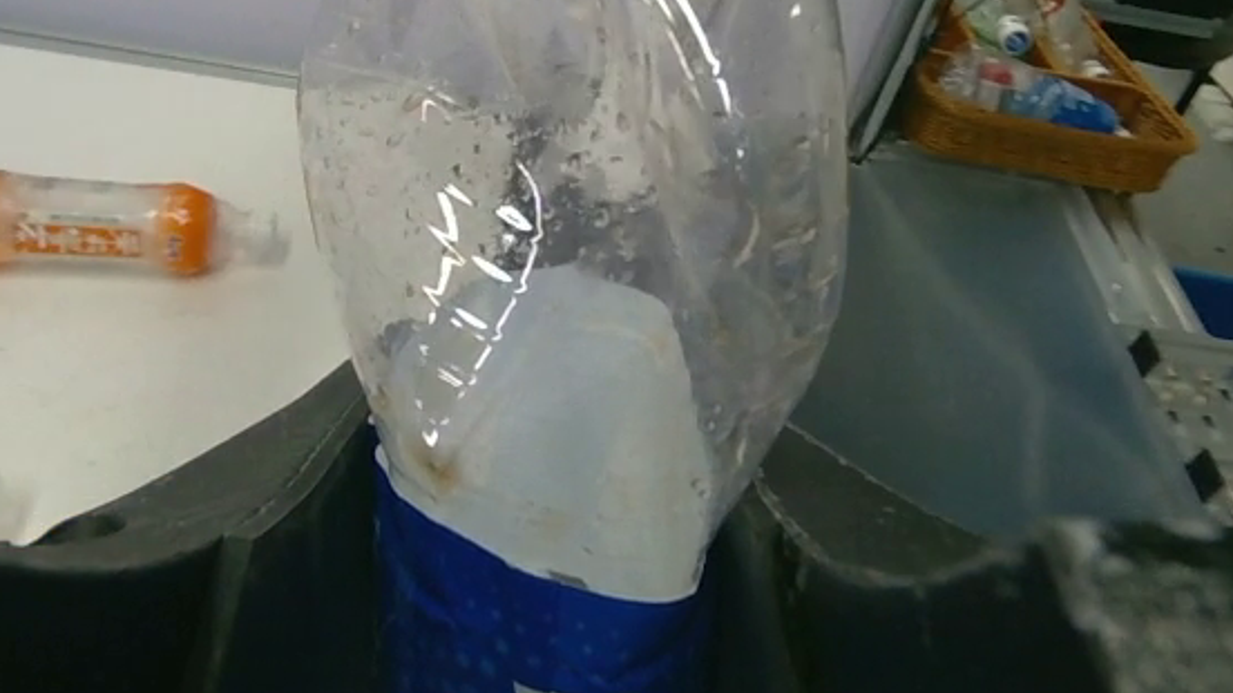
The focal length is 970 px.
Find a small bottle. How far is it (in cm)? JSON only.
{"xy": [12, 215], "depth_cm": 65.0}
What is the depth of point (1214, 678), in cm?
3.1
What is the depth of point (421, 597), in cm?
9.2
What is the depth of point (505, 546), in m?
0.084
